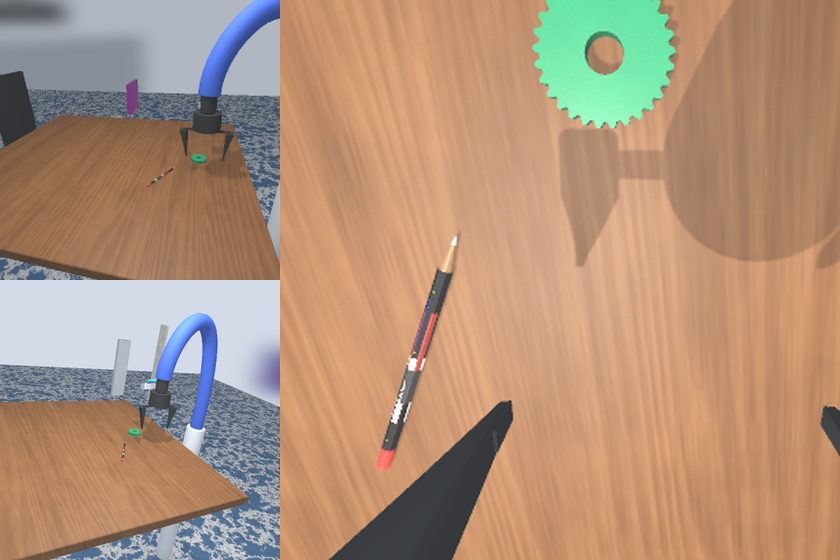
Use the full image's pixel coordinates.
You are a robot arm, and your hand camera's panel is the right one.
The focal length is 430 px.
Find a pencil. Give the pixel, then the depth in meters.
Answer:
(418, 357), 0.242 meters

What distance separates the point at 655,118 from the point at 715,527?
24.8cm

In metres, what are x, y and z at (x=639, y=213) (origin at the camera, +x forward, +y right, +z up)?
(0.204, 0.038, 0.032)

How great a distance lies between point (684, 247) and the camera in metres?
0.206

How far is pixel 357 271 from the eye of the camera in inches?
9.40

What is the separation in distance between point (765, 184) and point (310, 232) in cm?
21.9

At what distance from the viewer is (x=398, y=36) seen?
0.198 m

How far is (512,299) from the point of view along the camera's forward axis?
0.756 feet

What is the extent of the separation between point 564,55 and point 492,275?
0.108 m

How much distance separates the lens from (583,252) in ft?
0.707

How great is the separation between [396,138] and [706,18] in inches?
5.72

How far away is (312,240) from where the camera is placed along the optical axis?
23.7 cm

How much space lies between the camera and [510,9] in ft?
0.611

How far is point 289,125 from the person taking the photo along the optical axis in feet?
0.719

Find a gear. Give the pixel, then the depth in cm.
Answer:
(579, 33), 17.3 cm

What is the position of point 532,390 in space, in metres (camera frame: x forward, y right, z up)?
(0.247, -0.013, -0.061)
